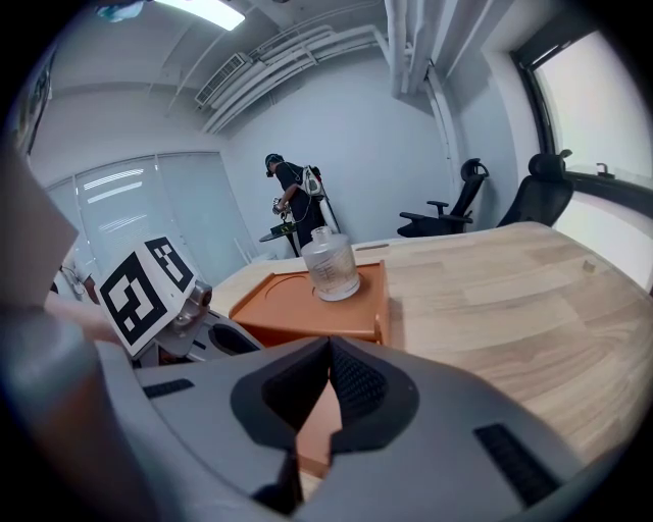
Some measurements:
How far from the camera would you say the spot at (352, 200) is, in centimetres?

189.5 centimetres

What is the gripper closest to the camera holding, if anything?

It isn't holding anything.

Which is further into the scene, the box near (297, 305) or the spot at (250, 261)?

the spot at (250, 261)

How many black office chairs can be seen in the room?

There are two black office chairs.

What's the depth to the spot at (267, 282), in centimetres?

31.2 centimetres

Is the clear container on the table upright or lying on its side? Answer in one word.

Upright

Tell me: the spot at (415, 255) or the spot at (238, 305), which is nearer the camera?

the spot at (238, 305)

